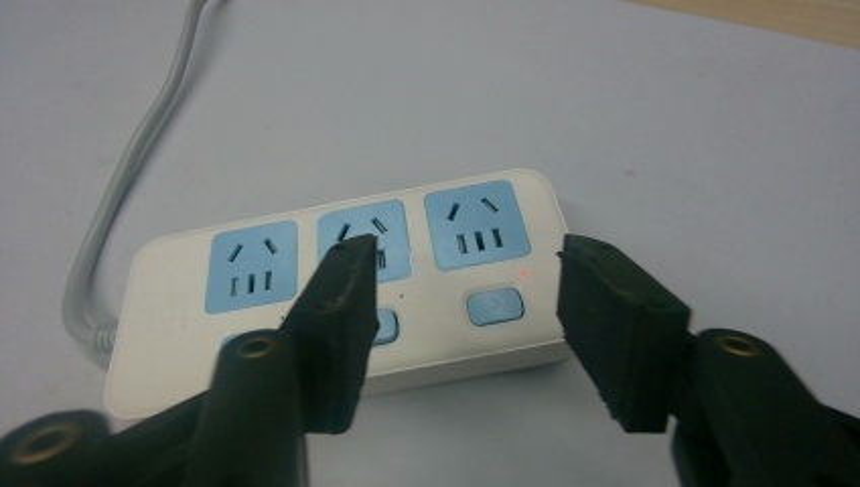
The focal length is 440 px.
**Guess the length of the end switch seen at (491, 305). (Unit: metres)**
0.018

**What's the length of the vector from the red light seen at (526, 274) to the end switch seen at (491, 305)? (Unit: metres)**
0.016

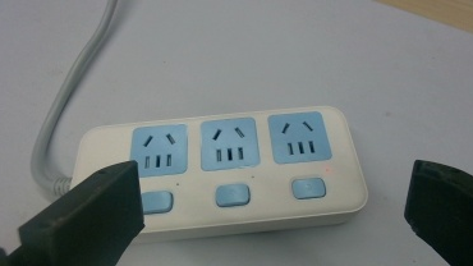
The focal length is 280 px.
**Guess the length of the rocker switch seen at (234, 195). (Unit: metres)**
0.019

